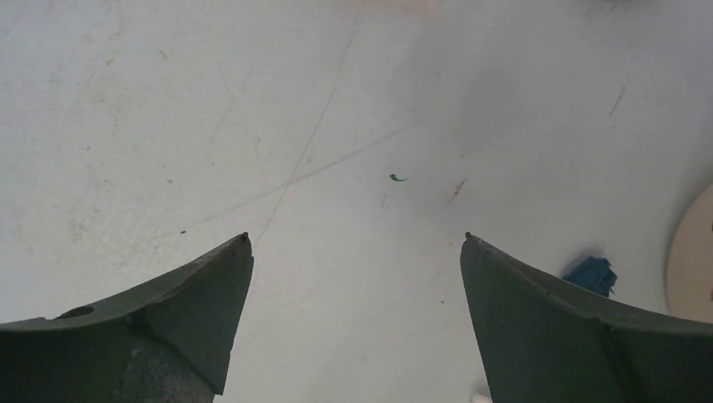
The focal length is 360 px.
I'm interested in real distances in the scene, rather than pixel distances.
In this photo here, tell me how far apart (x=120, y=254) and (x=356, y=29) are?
9.22 inches

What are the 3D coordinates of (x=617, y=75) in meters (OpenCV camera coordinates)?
(0.196, -0.096, 0.273)

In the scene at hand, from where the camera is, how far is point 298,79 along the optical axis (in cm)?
26.1

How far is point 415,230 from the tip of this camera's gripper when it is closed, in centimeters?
12.5

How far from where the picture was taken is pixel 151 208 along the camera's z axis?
25.7cm

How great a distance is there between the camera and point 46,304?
0.254 m

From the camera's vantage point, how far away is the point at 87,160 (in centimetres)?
25.3

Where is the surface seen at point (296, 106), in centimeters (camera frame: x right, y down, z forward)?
(-4.6, -6.9, 26.1)

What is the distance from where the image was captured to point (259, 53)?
0.849ft

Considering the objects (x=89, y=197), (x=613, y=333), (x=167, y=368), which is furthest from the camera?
(x=89, y=197)

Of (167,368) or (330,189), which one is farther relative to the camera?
(330,189)

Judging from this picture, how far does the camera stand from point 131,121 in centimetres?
25.5

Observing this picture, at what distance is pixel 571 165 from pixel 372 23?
0.598 ft

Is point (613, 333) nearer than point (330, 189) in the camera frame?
Yes

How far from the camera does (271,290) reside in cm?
26.2

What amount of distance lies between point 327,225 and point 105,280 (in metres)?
0.163

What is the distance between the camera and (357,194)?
0.264 meters

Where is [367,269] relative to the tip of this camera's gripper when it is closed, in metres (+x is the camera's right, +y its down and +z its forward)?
(0.007, 0.032, 0.116)

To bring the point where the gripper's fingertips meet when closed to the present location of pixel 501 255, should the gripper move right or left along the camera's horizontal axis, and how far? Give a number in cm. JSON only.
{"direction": "right", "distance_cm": 4.8}

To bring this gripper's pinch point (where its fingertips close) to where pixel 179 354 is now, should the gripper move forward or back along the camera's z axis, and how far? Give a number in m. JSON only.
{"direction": "back", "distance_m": 0.062}

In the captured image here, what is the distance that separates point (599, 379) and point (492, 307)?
0.049 metres

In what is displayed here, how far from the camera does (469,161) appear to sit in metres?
0.268

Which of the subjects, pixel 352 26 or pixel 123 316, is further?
pixel 352 26

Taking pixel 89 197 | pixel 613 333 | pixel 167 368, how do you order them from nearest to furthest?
pixel 613 333
pixel 167 368
pixel 89 197

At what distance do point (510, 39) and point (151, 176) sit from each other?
0.920 ft

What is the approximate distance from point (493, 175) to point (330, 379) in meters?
0.193

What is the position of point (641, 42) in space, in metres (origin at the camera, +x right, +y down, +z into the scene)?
(0.215, -0.122, 0.273)
